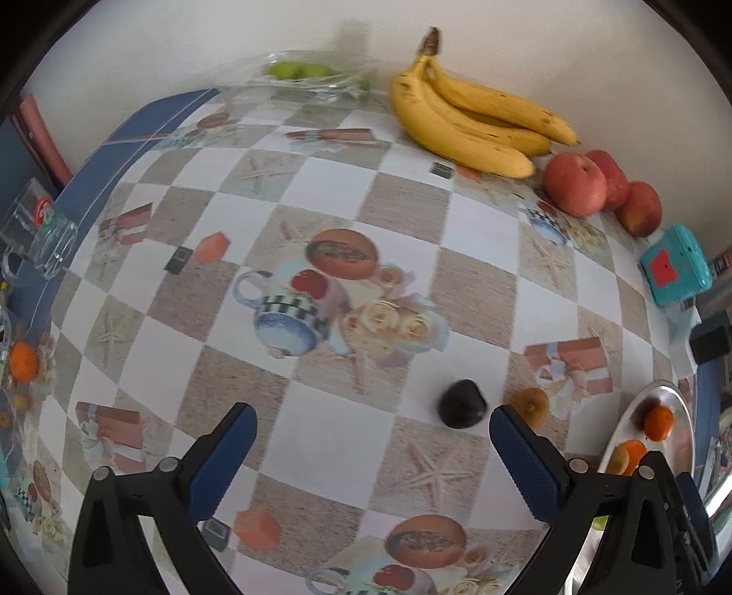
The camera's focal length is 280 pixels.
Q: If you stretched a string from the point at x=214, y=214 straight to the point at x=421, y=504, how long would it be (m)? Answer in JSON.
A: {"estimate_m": 0.263}
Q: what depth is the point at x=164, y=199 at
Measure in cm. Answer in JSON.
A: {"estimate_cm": 20.1}
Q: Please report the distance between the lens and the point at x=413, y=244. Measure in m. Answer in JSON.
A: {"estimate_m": 0.197}
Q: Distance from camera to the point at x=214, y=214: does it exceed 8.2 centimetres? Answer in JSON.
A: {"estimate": true}
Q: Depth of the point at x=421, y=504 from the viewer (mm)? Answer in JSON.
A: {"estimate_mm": 140}
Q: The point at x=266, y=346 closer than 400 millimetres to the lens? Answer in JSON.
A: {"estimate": true}
